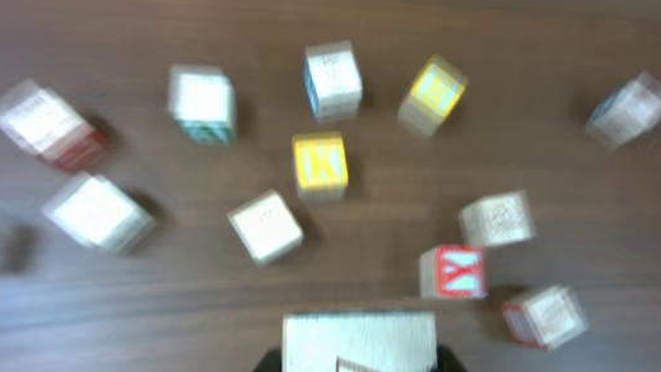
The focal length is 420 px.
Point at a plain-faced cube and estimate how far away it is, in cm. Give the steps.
Pixel: (265, 226)
Edge pixels: (242, 242), (292, 213)
Apparent size = sqrt((292 - 242)^2 + (242 - 213)^2) = 58 px
Actual size ≈ 3.3 cm
Depth = focal length * actual size / apparent size = 420 * 3.3 / 58 = 23.9 cm
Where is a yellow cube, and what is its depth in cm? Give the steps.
Pixel: (320, 166)
Edge pixels: (294, 169), (346, 165)
Apparent size = sqrt((346 - 294)^2 + (169 - 165)^2) = 52 px
Actual size ≈ 3.2 cm
Depth = focal length * actual size / apparent size = 420 * 3.2 / 52 = 25.8 cm
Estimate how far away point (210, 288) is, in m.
0.26
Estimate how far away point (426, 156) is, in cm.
30.5
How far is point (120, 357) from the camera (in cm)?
24.0
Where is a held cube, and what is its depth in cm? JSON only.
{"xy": [361, 357], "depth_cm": 7.9}
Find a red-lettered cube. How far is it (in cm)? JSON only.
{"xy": [452, 273], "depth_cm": 25.5}
